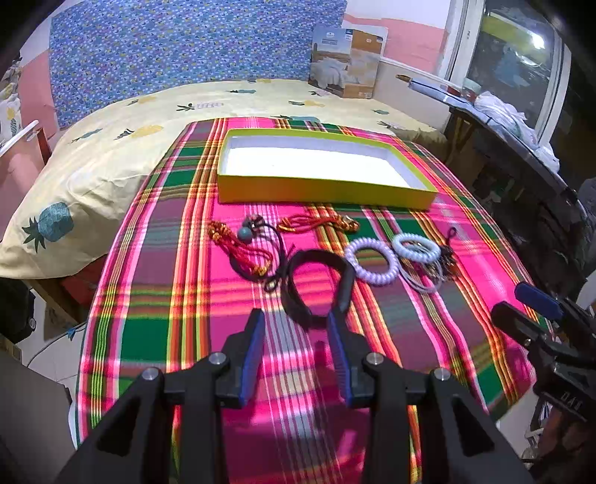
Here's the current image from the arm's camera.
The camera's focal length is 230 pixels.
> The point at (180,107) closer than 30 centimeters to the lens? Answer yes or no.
no
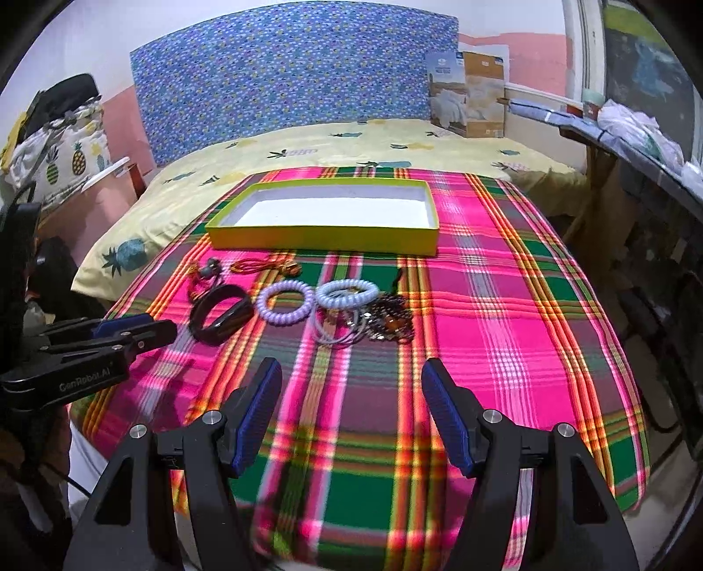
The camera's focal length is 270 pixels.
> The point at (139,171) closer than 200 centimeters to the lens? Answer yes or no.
yes
